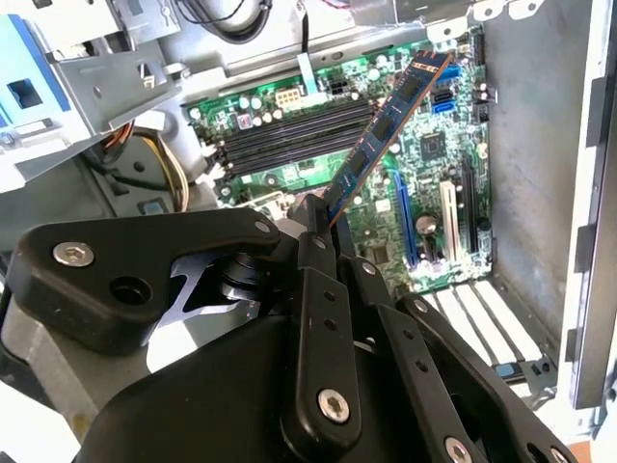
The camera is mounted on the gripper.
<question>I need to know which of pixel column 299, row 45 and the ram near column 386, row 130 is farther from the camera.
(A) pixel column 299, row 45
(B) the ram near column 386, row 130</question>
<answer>A</answer>
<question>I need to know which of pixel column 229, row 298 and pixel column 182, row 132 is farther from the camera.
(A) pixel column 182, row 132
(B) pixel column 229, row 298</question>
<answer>A</answer>
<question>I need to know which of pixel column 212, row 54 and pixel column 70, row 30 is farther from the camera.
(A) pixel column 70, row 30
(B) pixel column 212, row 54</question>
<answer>B</answer>
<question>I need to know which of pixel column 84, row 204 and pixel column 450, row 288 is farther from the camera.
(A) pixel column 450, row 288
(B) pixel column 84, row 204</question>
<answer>A</answer>
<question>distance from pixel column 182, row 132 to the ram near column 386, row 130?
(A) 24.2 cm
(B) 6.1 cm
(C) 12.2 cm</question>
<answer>A</answer>
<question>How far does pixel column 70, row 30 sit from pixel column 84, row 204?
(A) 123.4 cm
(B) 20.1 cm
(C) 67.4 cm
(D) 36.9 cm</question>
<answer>B</answer>
